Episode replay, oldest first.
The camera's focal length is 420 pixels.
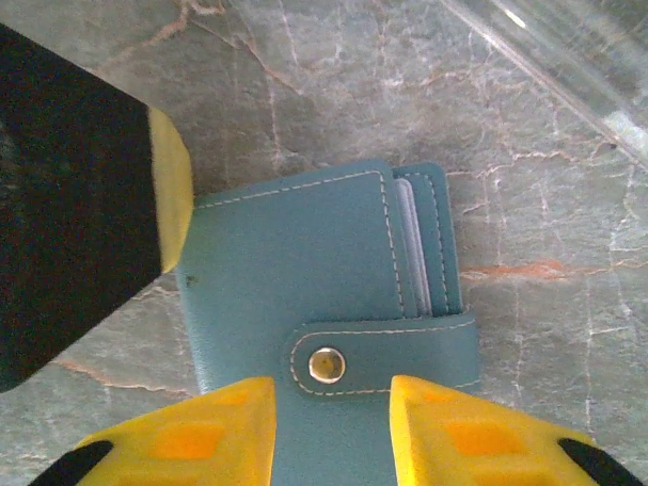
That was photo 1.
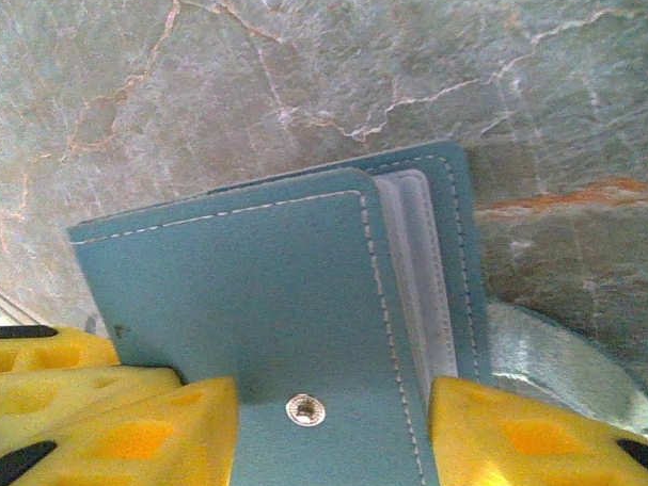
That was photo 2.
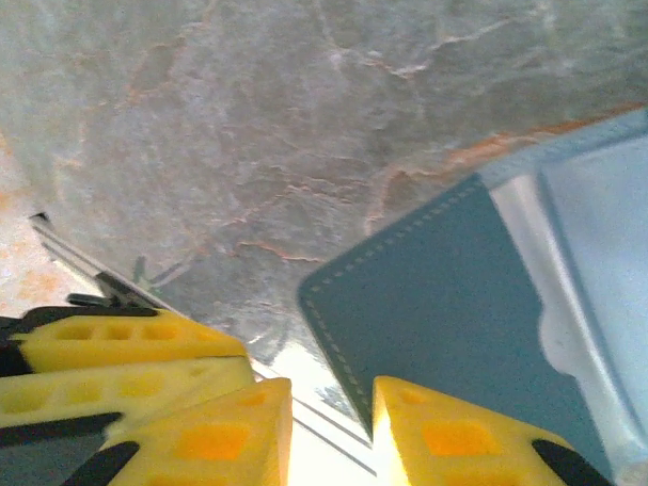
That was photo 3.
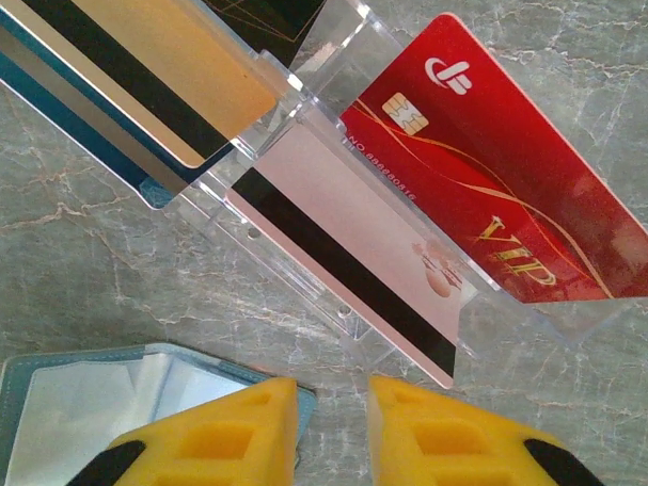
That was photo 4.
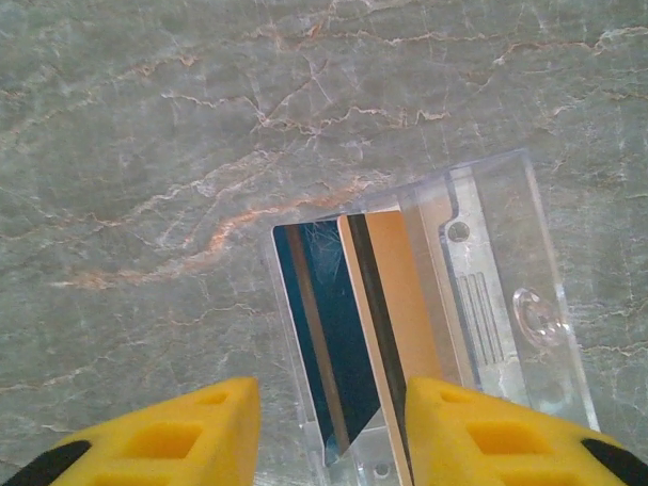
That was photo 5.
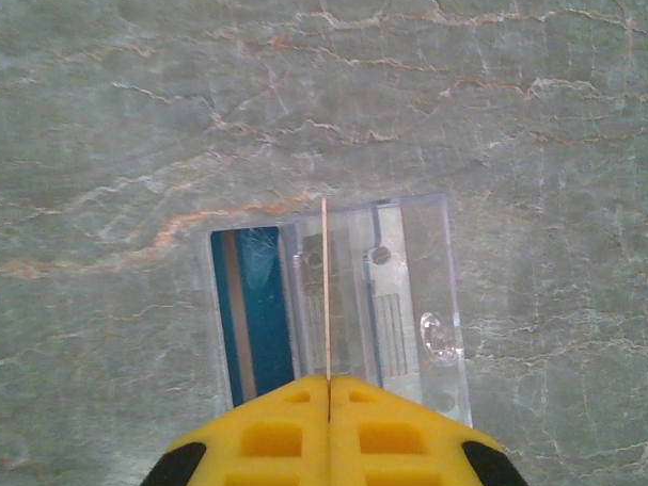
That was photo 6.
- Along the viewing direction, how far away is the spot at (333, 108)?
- Roughly 22.3 cm.
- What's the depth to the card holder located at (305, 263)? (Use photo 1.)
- Around 11.5 cm.
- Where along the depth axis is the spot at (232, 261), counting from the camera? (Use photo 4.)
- I'd say 21.3 cm.
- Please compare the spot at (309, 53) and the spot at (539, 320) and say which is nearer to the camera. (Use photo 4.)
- The spot at (309, 53) is closer to the camera.
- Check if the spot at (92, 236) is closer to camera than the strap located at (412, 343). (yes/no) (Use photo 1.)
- Yes
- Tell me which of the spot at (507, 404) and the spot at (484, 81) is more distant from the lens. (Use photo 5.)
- The spot at (484, 81).
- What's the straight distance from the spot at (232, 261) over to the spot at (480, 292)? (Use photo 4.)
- Best guess: 12.9 cm.
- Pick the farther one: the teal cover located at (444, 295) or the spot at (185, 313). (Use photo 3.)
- The spot at (185, 313) is farther.
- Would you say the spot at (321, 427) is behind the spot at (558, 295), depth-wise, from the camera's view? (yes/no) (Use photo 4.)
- Yes
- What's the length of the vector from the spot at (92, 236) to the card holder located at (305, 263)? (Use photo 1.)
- Roughly 5.4 cm.
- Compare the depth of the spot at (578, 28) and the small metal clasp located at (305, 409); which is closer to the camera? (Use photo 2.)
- The closer one is the spot at (578, 28).
